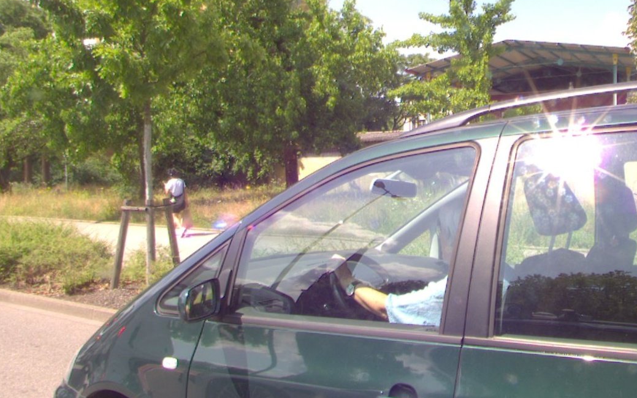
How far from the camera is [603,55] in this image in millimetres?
37840

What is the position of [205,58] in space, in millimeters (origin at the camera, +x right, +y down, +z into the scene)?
(-1545, -1911, 8774)

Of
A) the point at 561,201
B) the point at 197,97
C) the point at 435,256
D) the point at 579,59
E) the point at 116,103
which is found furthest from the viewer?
the point at 579,59

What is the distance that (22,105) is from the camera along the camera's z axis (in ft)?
62.3

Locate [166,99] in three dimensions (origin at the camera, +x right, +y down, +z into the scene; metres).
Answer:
(-2.18, -1.42, 9.26)

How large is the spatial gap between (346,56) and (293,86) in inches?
79.7

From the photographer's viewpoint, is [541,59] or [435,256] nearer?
[435,256]

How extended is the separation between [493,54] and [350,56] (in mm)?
4578

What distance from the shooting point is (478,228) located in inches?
75.0

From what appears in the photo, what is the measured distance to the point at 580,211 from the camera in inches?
62.3

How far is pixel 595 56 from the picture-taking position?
38.2 metres

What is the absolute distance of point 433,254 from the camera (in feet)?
11.2

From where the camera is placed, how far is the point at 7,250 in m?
10.1

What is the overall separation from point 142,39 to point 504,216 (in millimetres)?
7600

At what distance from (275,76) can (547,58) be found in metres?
27.7

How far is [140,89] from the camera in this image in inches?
307

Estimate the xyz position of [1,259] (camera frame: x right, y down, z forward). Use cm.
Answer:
(-470, 87, 994)

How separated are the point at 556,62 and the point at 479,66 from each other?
33186 millimetres

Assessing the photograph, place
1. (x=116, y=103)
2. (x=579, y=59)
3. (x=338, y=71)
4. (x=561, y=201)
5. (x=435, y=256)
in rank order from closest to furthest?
1. (x=561, y=201)
2. (x=435, y=256)
3. (x=116, y=103)
4. (x=338, y=71)
5. (x=579, y=59)

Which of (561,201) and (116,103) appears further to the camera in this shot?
(116,103)

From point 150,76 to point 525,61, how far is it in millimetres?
44057

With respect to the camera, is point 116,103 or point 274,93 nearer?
point 116,103

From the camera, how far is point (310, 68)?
21.5 m
